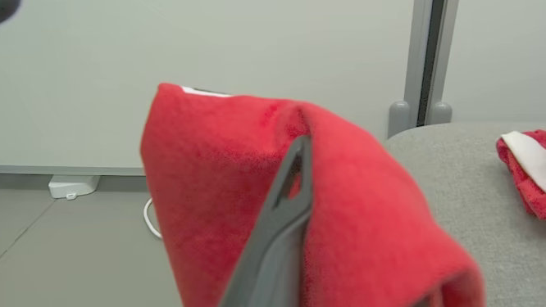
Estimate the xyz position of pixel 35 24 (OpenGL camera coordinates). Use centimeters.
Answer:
(-42.0, 23.0, -74.8)

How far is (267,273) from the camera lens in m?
0.07

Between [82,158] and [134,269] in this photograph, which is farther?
[82,158]

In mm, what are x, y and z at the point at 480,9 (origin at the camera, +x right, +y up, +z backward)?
(343, 240, -615)

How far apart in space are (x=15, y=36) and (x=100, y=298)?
1.612 ft

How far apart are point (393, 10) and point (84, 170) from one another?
2.370ft

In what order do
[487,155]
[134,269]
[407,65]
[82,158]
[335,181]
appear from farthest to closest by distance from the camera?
[82,158], [134,269], [407,65], [487,155], [335,181]

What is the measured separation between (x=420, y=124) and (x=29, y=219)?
834 millimetres

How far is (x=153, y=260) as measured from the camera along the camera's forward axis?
0.78 m

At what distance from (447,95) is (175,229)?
0.69 meters

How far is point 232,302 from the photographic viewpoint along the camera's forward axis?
0.06 meters

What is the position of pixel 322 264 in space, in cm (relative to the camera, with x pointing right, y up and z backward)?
(0.8, -1.8, -6.7)

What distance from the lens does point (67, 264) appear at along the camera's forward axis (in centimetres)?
79.3

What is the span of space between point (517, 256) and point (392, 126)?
1.695 ft

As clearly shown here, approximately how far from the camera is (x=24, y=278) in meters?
0.77

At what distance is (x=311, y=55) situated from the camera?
2.314 feet

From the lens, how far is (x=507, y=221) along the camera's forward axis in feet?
0.94

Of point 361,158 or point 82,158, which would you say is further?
point 82,158

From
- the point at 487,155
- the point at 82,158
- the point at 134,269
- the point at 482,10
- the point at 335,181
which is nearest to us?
the point at 335,181

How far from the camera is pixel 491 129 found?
417 mm

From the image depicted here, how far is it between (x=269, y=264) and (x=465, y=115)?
0.76 meters

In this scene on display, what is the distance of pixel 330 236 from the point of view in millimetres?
69

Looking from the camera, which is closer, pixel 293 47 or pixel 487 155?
pixel 487 155
